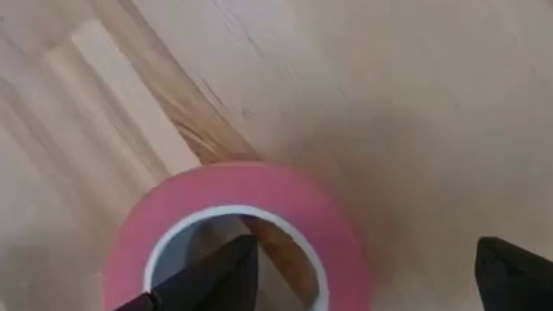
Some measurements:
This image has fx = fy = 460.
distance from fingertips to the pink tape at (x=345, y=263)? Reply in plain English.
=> Around 0.4 inches to the pink tape at (x=345, y=263).
